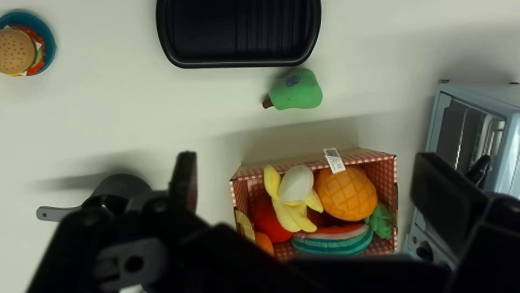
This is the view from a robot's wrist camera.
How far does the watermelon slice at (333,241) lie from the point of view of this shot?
64.8 centimeters

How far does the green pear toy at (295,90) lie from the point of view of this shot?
63.6 centimeters

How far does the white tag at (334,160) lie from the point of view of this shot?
61.4 centimeters

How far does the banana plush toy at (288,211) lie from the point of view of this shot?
61.4 centimeters

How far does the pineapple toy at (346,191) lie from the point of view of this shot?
61.6 centimeters

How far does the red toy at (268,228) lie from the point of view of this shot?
66.6 centimeters

